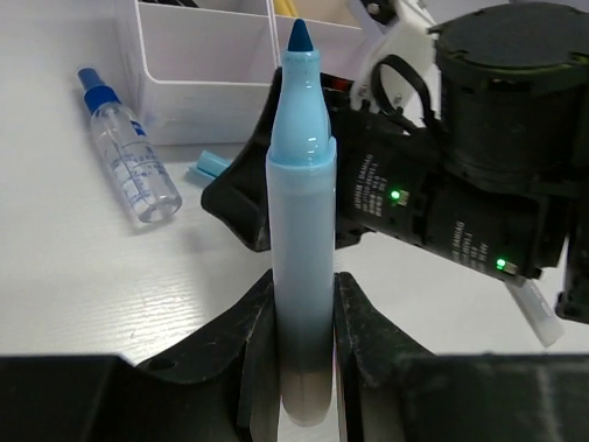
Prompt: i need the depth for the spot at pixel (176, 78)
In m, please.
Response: 0.358 meters

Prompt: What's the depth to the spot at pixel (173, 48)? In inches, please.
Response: 13.1 inches

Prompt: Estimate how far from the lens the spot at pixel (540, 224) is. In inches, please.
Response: 7.4 inches

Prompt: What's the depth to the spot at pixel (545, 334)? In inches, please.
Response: 15.7 inches

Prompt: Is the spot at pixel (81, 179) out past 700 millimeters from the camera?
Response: no

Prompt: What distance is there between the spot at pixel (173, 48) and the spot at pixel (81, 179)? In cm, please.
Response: 11.2 centimeters

